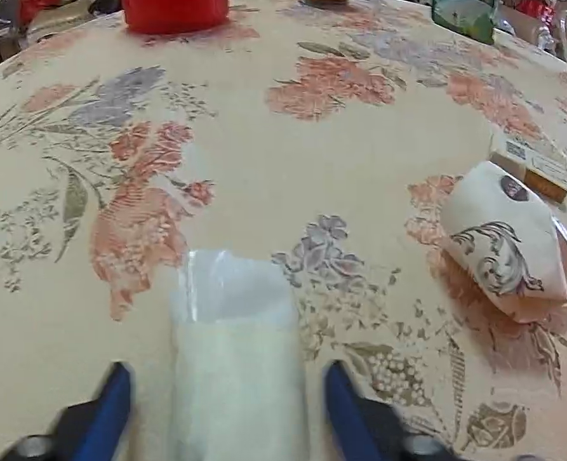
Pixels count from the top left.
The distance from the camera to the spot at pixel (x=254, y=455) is 9 cm.
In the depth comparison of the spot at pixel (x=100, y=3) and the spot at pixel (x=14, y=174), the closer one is the spot at pixel (x=14, y=174).
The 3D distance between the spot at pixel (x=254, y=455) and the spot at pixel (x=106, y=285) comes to 10 cm.
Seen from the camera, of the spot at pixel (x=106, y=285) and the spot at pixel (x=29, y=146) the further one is the spot at pixel (x=29, y=146).
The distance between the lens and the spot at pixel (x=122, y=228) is 18 cm.
